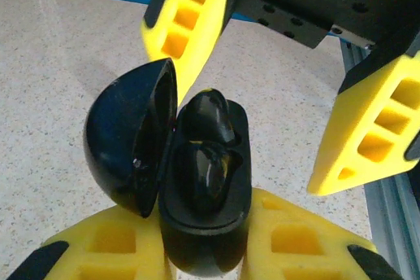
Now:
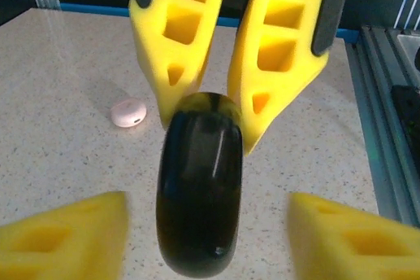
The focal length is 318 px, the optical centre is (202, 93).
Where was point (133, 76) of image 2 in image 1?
[125, 60]
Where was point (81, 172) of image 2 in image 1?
[66, 154]
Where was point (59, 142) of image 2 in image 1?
[45, 122]
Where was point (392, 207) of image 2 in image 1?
[380, 203]
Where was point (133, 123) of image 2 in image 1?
hidden
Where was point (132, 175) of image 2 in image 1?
hidden
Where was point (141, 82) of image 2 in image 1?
[133, 66]
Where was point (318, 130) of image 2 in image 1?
[311, 125]
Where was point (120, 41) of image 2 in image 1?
[113, 23]
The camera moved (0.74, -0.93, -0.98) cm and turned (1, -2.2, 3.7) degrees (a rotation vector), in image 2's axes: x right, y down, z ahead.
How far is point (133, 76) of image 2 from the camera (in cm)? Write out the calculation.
In image 1: (125, 60)
Lens distortion: small
Without the rotation = (125, 60) rotated by (-1, 2.2, -3.7) degrees = (136, 70)
Shift in y = 70 - 76 = -6 px, too small to triangulate
Estimated depth ≈ 51.2 cm
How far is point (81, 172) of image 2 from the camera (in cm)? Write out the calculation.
In image 1: (66, 154)
Lens distortion: small
Without the rotation = (66, 154) rotated by (-1, 2.2, -3.7) degrees = (84, 167)
Shift in y = 167 - 172 = -5 px, too small to triangulate
Estimated depth ≈ 35.9 cm
